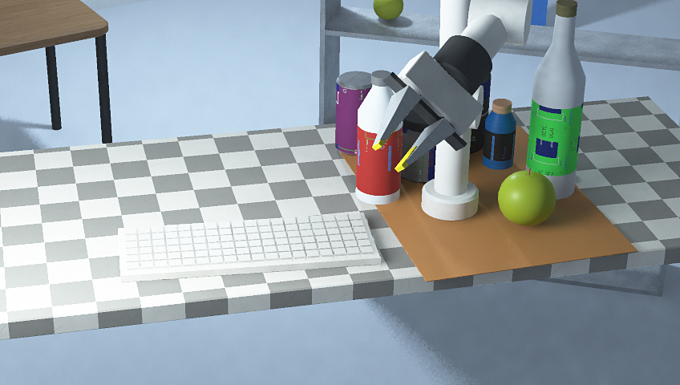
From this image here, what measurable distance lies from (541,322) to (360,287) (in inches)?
59.45

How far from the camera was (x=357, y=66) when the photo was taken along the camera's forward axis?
474.1 centimetres

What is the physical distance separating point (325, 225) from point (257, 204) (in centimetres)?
13.8

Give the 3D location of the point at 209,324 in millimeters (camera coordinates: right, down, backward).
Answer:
(-303, 307, -3378)

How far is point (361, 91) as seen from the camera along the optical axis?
2.255 m

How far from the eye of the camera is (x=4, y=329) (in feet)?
6.166

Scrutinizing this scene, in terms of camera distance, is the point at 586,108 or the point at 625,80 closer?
the point at 586,108

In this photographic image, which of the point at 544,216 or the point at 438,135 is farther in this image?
the point at 544,216

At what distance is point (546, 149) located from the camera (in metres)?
2.157

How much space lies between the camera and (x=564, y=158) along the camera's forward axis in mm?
2162

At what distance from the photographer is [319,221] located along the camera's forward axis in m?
2.088

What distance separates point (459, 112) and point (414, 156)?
0.081 meters

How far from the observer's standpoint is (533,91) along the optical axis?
214.5cm

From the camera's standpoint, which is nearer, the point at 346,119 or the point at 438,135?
the point at 438,135

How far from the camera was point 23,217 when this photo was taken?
2.118m

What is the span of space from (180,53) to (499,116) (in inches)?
106.68

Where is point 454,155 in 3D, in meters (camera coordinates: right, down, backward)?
(0.165, -0.054, -2.092)
